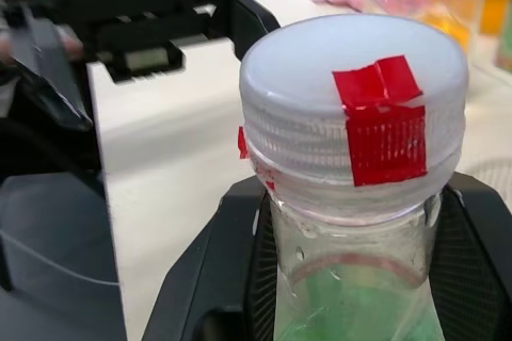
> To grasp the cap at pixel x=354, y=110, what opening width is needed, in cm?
Approx. 3.4cm.
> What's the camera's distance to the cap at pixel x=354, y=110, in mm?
Approx. 57mm.
